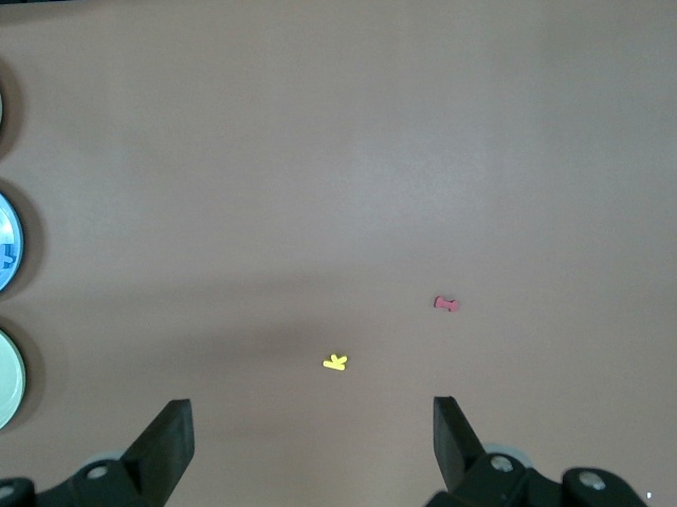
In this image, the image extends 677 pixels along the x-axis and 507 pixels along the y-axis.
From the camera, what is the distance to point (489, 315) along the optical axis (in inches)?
24.23

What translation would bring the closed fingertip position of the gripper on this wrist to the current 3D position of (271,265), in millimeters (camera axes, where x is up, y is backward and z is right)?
(44, -451, -93)

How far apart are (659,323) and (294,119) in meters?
0.626

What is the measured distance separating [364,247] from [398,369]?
0.634 ft

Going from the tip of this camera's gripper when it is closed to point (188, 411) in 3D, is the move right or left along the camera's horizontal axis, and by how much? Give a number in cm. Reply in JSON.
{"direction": "left", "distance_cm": 4.6}

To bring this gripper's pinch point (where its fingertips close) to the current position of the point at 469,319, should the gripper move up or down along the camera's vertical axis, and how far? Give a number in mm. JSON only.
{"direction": "down", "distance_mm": 37}

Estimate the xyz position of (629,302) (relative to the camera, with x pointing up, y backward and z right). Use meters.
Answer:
(-0.071, -0.609, 0.435)

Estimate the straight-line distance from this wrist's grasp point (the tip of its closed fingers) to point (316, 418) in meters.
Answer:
0.509

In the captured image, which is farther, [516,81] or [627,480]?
[627,480]

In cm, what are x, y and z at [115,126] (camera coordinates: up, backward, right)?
(19.2, -60.2, -33.4)

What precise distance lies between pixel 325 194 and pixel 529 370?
1.341ft

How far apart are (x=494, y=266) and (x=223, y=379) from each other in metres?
0.447

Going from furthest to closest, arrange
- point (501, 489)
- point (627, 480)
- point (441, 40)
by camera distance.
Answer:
1. point (627, 480)
2. point (441, 40)
3. point (501, 489)

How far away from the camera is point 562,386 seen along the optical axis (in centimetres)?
62.2

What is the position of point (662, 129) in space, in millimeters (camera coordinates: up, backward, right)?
(183, -588, 467)

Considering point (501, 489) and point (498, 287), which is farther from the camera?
point (498, 287)

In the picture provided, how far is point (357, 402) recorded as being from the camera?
2.066 ft

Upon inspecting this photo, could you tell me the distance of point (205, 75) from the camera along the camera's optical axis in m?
0.594

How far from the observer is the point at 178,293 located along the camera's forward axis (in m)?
0.621

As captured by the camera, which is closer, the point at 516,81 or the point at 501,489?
the point at 501,489

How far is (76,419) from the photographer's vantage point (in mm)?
640

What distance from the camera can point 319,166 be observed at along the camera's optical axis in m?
0.602

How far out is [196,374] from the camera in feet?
2.069

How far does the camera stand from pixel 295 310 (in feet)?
2.034

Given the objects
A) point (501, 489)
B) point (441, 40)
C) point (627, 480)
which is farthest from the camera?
point (627, 480)

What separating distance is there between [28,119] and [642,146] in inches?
35.69

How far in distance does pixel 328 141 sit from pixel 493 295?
336 mm
